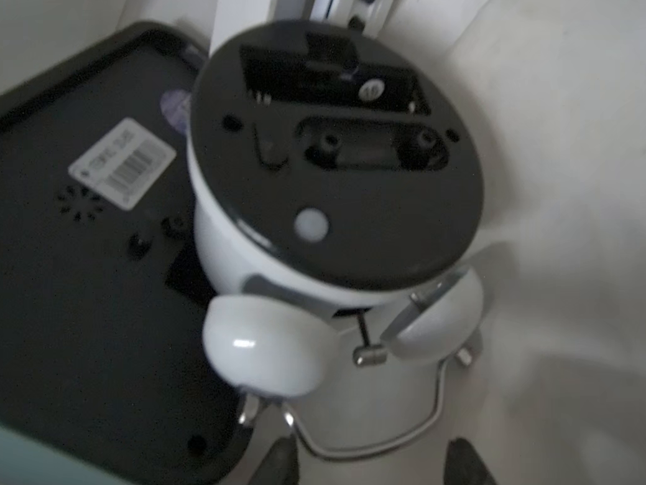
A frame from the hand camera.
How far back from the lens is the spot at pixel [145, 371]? 0.106 meters or so.
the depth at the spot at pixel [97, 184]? Close to 0.118 meters.
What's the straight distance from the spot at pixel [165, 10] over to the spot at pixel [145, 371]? approx 0.132 meters
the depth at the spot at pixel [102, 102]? Around 0.130 meters.
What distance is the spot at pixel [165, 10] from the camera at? 0.169 meters, roughly.
